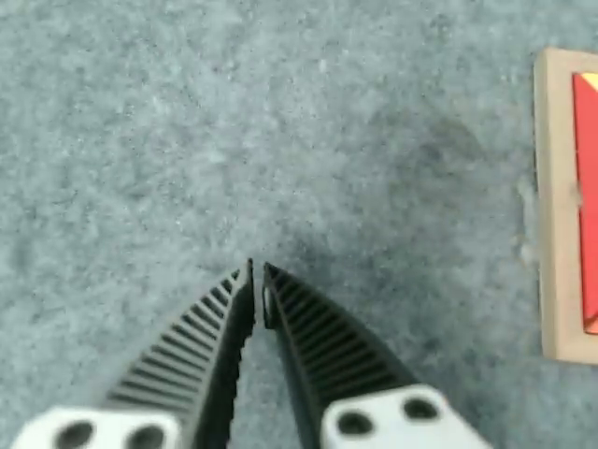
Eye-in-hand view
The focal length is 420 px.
How far from the camera would you say the surface at column 292, row 218 is? Answer in a sentence.
The surface at column 292, row 218 appears at a camera distance of 14.9cm.

Identify whichever of the surface at column 193, row 59 and the surface at column 133, row 410 lies farther from the camera. Answer in a sentence.
Of the surface at column 193, row 59 and the surface at column 133, row 410, the one farther from the camera is the surface at column 193, row 59.

Need the closer of the surface at column 512, row 230 and the surface at column 164, row 369 to the camera. Answer in a sentence.
Out of the surface at column 512, row 230 and the surface at column 164, row 369, closest to the camera is the surface at column 164, row 369.

